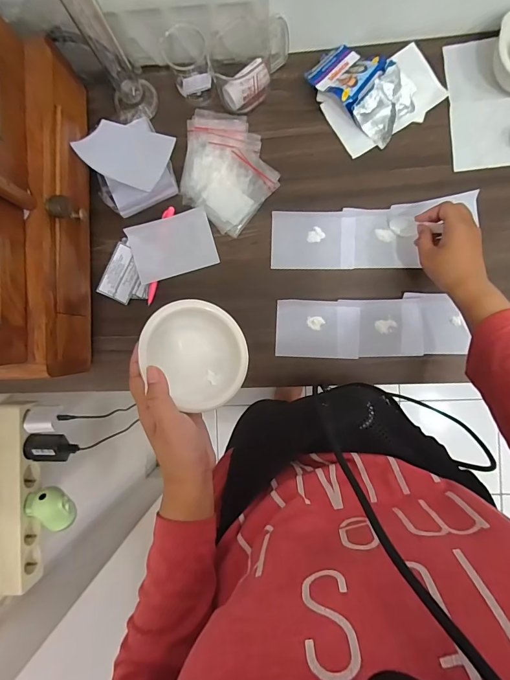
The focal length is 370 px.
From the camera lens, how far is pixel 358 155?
1.587 feet

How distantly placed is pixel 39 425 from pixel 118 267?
30.5cm

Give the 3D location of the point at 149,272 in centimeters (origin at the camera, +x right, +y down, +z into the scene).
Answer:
(-14.3, -9.2, 49.7)

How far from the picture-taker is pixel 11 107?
37.6 centimetres

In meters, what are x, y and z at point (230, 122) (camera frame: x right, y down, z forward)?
(-0.033, -0.292, 0.490)

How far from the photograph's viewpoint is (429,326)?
1.550ft

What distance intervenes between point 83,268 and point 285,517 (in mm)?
387

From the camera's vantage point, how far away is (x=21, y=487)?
0.57 metres

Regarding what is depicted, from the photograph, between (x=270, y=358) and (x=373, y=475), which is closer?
(x=373, y=475)

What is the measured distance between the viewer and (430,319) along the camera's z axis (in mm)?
472

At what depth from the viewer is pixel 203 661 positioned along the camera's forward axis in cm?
18.9

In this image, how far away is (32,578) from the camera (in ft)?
1.91

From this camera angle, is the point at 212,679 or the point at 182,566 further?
the point at 182,566

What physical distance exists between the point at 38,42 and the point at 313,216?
1.194 ft

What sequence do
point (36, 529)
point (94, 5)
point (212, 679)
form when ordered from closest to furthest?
point (212, 679) → point (94, 5) → point (36, 529)

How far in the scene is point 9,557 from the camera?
0.55m

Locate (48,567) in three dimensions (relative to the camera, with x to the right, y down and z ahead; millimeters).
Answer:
(-406, 448, 719)

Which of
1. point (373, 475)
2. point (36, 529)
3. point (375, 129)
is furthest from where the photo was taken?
point (36, 529)

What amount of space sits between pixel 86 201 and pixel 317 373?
0.38 m

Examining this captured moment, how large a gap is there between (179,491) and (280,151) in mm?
434

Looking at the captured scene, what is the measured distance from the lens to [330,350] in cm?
49.0

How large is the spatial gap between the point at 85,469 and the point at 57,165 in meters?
0.64

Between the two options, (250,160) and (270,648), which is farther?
(250,160)
